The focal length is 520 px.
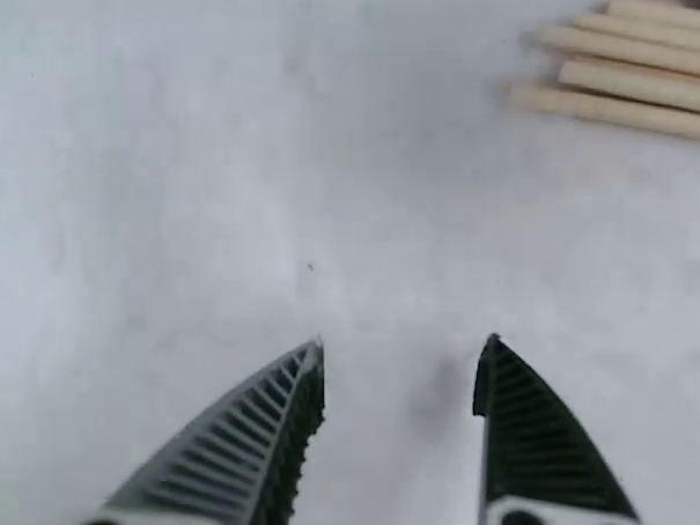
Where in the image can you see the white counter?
[214, 155]

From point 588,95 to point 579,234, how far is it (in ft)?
0.119

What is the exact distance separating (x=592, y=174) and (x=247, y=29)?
0.386 ft

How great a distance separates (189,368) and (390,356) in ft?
0.205

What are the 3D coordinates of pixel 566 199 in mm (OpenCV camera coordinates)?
(58, -17, 141)

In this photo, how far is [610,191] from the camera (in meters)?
0.139

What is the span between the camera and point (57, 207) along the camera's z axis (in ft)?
0.589

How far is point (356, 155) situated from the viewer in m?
0.157

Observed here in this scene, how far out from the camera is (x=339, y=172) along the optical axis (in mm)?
158

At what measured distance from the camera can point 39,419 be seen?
164 millimetres

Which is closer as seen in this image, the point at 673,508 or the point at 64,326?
the point at 673,508

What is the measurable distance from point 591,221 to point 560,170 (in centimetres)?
1.6

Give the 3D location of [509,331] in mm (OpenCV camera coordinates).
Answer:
(43, 18, 139)

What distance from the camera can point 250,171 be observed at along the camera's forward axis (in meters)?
0.165

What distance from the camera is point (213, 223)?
0.541 feet

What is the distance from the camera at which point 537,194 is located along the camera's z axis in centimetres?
14.3
